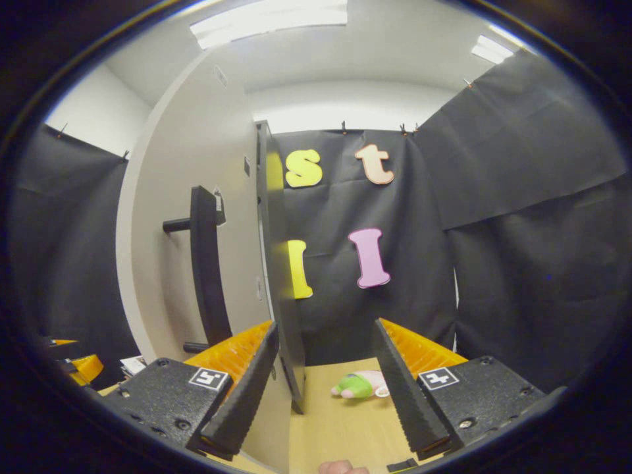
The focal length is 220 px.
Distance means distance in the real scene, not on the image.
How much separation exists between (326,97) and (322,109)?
185 mm

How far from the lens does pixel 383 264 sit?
0.893m

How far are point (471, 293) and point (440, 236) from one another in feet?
1.127

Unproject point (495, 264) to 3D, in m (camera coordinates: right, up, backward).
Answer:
(0.733, -0.125, -0.626)

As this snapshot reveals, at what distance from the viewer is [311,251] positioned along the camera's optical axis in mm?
933

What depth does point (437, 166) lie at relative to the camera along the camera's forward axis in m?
0.869

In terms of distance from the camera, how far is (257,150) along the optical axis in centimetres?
49.0

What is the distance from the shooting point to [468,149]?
2.186ft

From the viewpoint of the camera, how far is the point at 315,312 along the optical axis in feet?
2.889

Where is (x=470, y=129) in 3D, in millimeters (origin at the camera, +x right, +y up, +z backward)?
(669, 546, -621)

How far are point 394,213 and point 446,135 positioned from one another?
537mm

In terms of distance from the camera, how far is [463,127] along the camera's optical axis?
652 millimetres

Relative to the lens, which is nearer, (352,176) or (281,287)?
(281,287)

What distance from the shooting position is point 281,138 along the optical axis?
40.23 inches

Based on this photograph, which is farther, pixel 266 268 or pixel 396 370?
pixel 266 268

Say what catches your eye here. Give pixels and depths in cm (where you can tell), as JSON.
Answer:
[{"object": "black handle", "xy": [207, 264]}, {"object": "door", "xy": [177, 223], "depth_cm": 16.7}, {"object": "green toy", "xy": [359, 386]}]

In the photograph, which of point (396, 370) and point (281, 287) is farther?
point (281, 287)

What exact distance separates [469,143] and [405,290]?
2.667ft
